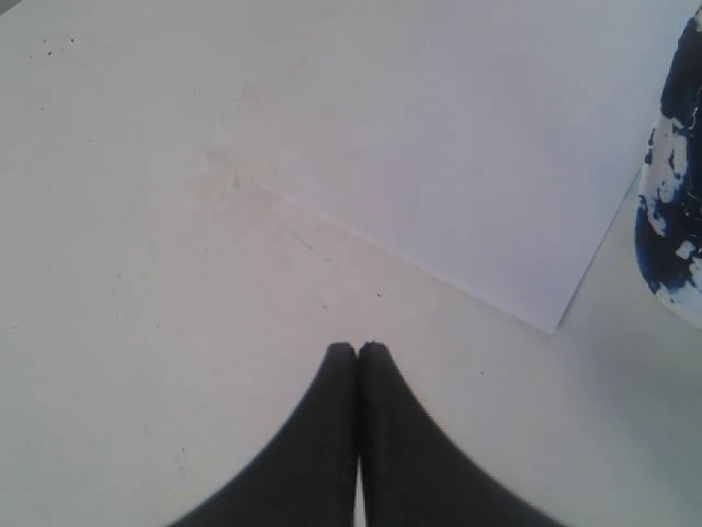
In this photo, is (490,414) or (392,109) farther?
(392,109)

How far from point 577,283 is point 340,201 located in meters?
0.135

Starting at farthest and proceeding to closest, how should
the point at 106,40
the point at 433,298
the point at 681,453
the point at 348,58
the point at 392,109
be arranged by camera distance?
the point at 106,40 > the point at 348,58 > the point at 392,109 > the point at 433,298 > the point at 681,453

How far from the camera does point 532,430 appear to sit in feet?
0.811

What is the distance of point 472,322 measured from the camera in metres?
0.273

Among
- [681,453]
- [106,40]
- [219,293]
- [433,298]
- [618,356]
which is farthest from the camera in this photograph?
[106,40]

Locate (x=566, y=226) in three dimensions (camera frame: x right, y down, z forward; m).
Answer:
(0.112, -0.006, 0.280)

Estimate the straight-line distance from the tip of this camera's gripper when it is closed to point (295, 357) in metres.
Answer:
0.172

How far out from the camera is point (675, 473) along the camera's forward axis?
228 mm

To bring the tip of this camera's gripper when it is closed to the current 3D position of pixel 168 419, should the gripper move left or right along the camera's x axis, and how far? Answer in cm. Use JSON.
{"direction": "left", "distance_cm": 9.8}

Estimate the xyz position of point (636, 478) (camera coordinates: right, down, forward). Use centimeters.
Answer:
(12.2, 10.1, 23.1)

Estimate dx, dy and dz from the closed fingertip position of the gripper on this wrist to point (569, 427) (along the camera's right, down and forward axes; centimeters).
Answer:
(9.7, 5.3, 12.5)

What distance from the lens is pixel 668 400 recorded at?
239 millimetres

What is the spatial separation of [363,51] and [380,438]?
0.316 metres

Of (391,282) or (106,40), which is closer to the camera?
(391,282)

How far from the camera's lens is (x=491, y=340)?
10.50 inches

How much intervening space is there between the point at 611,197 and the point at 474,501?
253 mm

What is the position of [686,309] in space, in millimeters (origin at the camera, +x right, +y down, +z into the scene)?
(142, 29, 229)

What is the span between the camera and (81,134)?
388 mm

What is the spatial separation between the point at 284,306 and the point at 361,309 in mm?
44

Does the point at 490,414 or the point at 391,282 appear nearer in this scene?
the point at 490,414

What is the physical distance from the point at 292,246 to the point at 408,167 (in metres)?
0.082

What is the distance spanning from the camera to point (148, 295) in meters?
0.322

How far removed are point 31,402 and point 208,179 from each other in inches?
6.47

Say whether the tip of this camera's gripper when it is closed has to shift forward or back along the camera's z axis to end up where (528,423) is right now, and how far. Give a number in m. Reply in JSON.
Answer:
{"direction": "forward", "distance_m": 0.129}

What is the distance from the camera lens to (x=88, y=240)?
1.146 ft

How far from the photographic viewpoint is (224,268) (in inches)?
12.51
